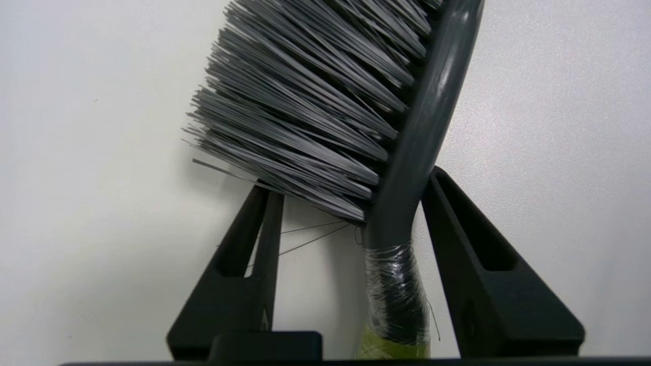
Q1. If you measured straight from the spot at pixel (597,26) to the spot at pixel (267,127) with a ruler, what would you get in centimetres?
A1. 15.2 centimeters

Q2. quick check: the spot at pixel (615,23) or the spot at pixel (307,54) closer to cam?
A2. the spot at pixel (307,54)

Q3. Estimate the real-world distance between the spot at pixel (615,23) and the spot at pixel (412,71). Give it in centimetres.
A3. 11.2 centimeters

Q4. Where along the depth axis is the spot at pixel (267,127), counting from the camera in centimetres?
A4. 10.7 centimeters

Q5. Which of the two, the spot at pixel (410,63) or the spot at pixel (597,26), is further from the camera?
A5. the spot at pixel (597,26)

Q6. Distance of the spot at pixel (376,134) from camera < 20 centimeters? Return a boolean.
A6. true

